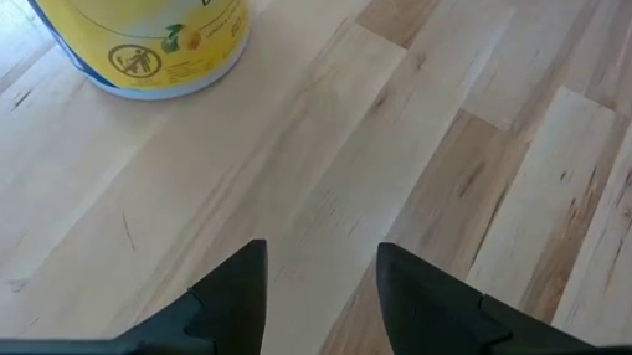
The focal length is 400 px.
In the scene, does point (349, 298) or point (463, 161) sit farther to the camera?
point (463, 161)

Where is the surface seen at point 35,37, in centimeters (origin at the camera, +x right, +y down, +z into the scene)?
(-16.9, -8.4, 23.4)

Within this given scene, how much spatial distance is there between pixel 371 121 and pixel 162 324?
18.9cm

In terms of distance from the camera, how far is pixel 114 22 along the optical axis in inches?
6.53

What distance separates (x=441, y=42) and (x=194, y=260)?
7.70 inches

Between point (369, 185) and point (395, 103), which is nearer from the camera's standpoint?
point (369, 185)

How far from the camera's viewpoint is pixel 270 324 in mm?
185

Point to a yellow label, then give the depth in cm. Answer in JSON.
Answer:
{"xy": [140, 30], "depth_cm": 17.2}

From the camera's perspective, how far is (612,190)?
0.744 ft

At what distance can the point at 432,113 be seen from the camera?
9.31 inches

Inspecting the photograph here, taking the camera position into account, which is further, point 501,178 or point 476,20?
point 476,20

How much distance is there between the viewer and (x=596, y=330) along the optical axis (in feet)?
0.645

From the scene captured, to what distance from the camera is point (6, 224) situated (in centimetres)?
19.1

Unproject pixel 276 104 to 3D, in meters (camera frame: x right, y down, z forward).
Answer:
(-0.023, -0.041, 0.230)

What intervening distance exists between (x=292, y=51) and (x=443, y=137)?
0.102m

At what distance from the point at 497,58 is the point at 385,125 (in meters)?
0.088

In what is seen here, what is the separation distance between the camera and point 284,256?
19.8cm

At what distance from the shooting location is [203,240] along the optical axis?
0.197 m
